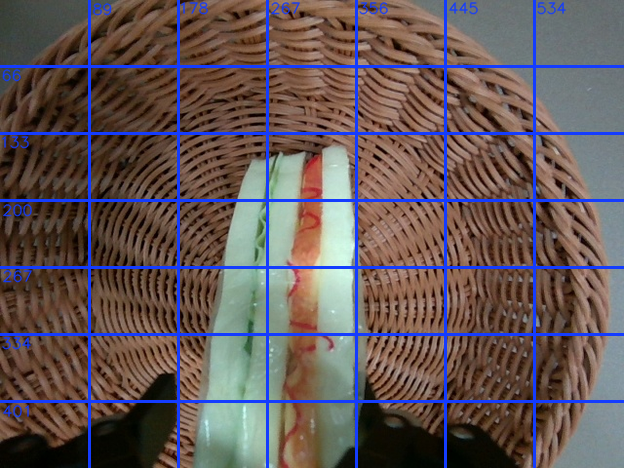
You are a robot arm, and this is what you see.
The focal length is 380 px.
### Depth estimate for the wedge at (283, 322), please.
Approx. 12.6 centimetres.

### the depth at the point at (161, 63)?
Approx. 15.8 centimetres.

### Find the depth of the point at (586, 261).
Approx. 15.3 centimetres.

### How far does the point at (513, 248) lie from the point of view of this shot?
Approx. 17.5 centimetres.

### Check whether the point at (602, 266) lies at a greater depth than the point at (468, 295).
Nope.

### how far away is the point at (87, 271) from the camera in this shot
Approx. 21.1 centimetres.

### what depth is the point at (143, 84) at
Approx. 16.6 centimetres.

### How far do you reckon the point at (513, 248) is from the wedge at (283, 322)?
Approx. 11.6 centimetres.

